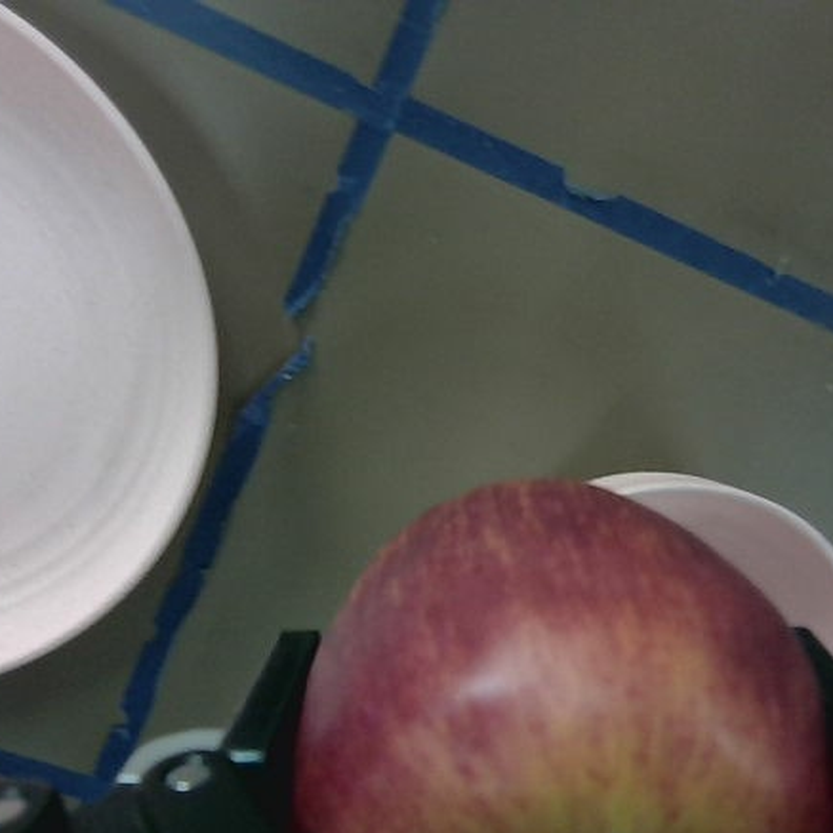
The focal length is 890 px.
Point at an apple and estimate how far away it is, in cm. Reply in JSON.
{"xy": [563, 715], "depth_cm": 10.6}
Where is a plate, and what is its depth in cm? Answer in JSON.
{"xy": [33, 357], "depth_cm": 25.1}
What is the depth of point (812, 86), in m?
0.253
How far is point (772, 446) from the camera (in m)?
0.284
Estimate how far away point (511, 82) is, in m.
0.245
